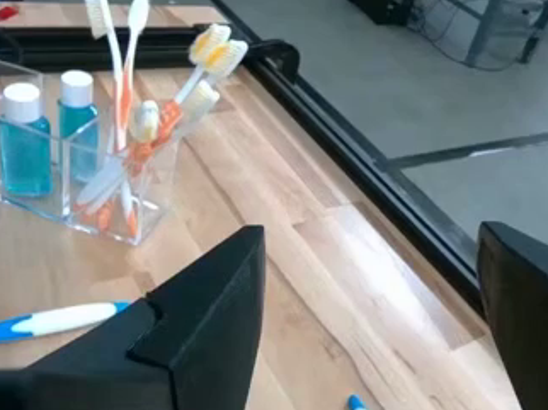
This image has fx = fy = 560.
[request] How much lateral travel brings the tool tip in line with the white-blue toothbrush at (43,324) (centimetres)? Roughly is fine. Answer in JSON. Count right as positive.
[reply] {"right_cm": -19}
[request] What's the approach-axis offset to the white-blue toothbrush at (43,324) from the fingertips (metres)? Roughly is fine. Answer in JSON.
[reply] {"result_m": 0.19}
